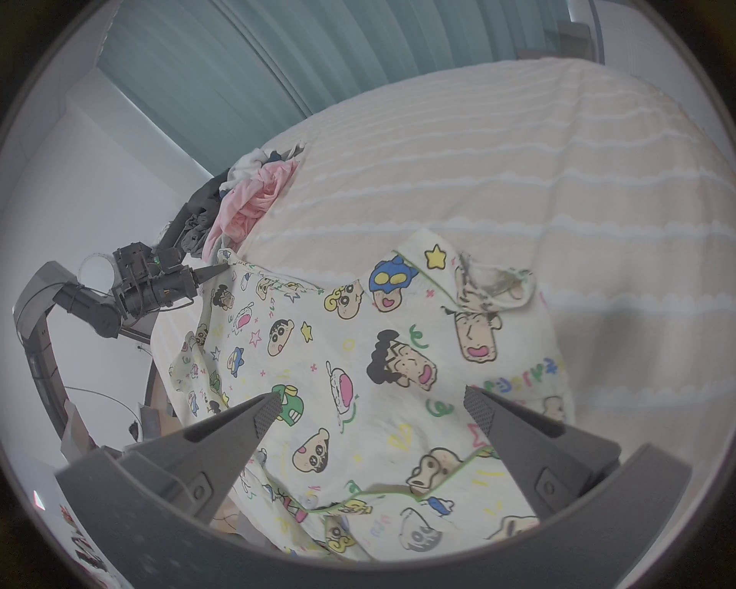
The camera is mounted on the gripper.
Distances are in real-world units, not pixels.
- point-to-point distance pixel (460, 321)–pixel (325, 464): 17.0 centimetres.
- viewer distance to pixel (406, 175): 26.8 centimetres.
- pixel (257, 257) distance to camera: 35.8 centimetres.
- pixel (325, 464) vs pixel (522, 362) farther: Pixel (325, 464).
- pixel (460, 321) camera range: 14.9 centimetres.
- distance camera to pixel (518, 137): 20.4 centimetres.
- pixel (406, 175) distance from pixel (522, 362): 27.8 centimetres.
